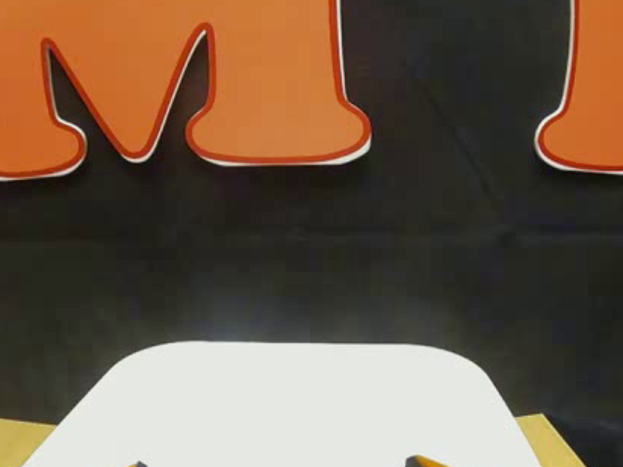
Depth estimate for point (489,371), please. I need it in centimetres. 49.9 centimetres
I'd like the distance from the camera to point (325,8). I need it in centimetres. 32.3 centimetres
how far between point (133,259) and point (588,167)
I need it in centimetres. 42.4 centimetres
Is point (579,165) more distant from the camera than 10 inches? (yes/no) yes
